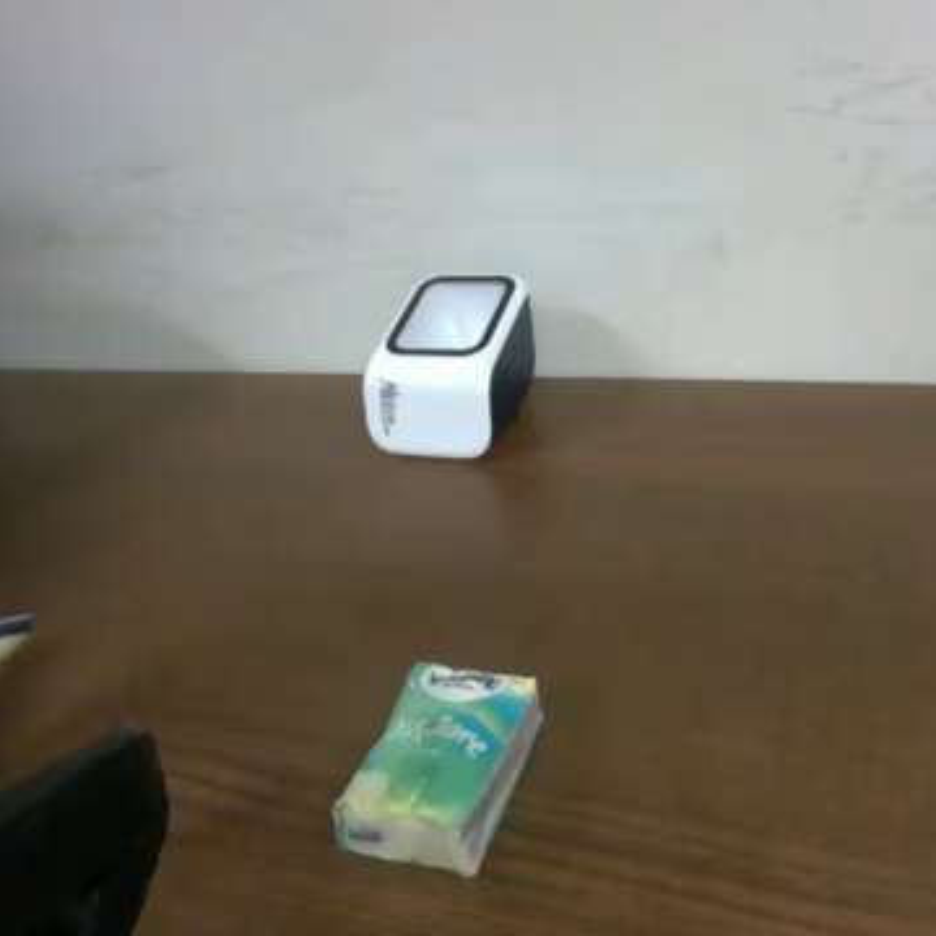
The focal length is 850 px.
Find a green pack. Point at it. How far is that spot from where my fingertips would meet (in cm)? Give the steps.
Where the fingertips would meet: pixel (567, 774), depth ≈ 9.5 cm
Green pack: pixel (425, 802), depth ≈ 27.7 cm
Ahead = object depth - fingertip depth = 27.7 - 9.5 = 18.2 cm
Right of the fingertips ≈ -4.7 cm
Down from the fingertips ≈ 7.6 cm
Total distance = √(ahead² + right² + down²) = √(18.2² + (-4.7)² + 7.6²) = 20.3 cm
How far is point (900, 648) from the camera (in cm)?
36.0
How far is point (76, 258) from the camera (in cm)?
73.9
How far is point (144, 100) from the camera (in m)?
0.650
